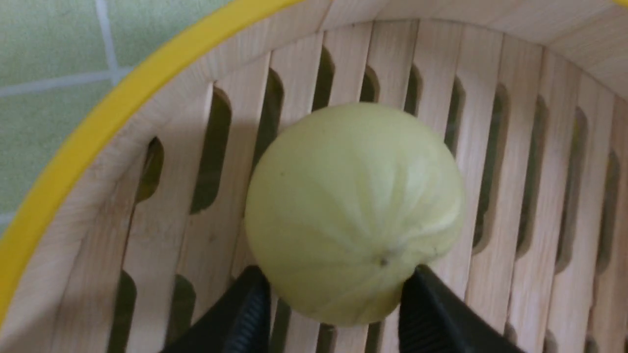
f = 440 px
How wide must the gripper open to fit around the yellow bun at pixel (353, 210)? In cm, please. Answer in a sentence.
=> To grasp the yellow bun at pixel (353, 210), the gripper must open about 5.5 cm.
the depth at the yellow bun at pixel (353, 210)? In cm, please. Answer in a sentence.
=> The depth of the yellow bun at pixel (353, 210) is 9.9 cm.
